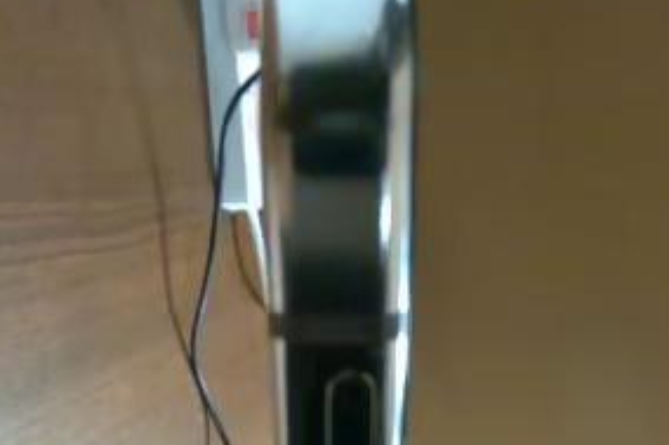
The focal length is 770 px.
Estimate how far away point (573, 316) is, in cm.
83.7
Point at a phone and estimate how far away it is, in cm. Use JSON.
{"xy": [340, 50], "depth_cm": 5.4}
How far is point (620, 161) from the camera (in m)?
0.798
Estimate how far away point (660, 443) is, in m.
0.829
